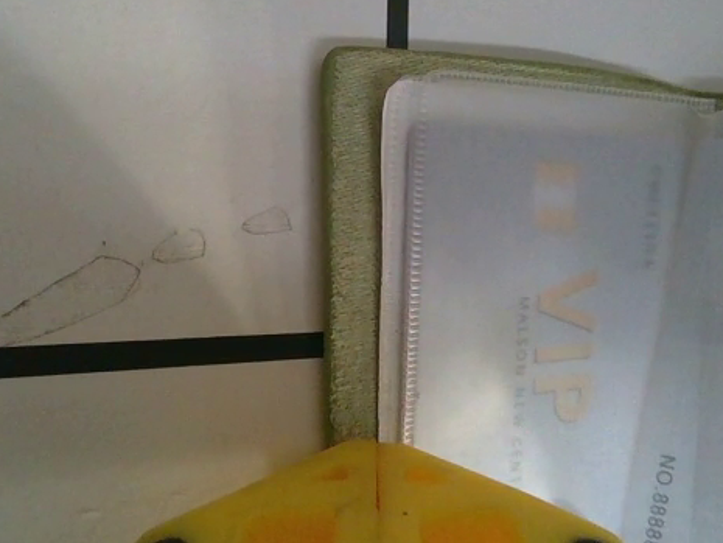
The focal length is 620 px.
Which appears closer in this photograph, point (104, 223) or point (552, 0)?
point (104, 223)

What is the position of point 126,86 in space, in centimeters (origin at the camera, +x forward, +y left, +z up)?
(8.1, 3.1, 2.5)

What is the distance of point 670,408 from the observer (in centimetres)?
11.8

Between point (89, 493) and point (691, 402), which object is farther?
point (691, 402)

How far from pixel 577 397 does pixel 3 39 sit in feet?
0.338

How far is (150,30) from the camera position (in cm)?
8.2

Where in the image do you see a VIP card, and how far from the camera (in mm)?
[566, 325], 106 mm

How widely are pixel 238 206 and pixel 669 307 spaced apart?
81 mm

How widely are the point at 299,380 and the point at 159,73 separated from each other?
48 mm

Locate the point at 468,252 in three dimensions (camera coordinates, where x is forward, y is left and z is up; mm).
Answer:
(98, -17, 3)

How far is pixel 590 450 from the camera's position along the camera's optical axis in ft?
0.367

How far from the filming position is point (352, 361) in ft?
0.310

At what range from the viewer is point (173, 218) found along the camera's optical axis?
85mm

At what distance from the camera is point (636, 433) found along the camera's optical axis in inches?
4.57

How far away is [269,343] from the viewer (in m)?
0.092

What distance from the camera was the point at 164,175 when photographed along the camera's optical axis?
8.4 cm

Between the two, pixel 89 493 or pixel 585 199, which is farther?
pixel 585 199

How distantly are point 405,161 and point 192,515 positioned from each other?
0.056 metres
